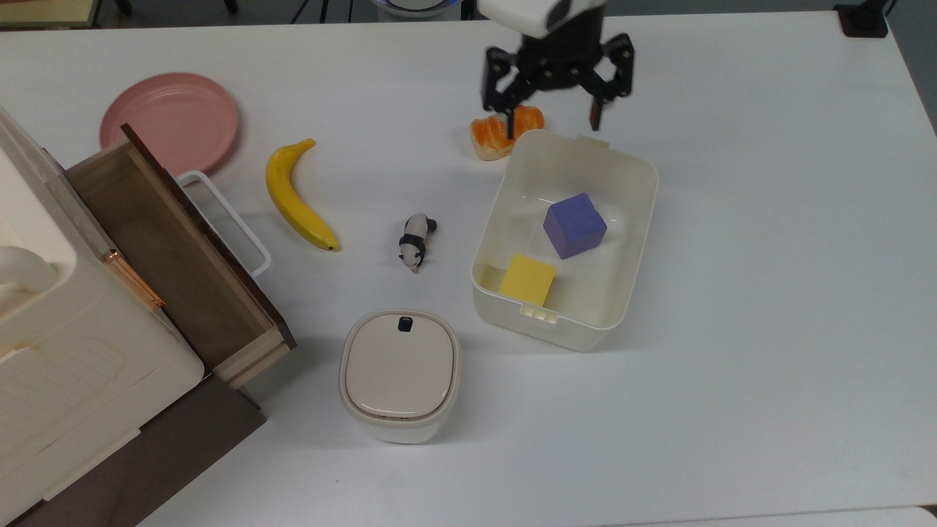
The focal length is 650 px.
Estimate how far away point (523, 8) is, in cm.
50.9
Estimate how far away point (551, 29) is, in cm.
57.1
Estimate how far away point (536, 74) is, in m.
0.633
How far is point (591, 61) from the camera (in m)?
0.629
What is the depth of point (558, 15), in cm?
52.6
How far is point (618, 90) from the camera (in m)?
0.660
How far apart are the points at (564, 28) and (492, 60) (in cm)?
8.3
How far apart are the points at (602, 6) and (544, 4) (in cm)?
8.6
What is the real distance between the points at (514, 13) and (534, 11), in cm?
1.7
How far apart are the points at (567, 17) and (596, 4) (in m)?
0.032
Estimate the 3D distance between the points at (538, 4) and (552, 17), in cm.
1.9
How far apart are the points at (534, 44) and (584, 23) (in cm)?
5.0
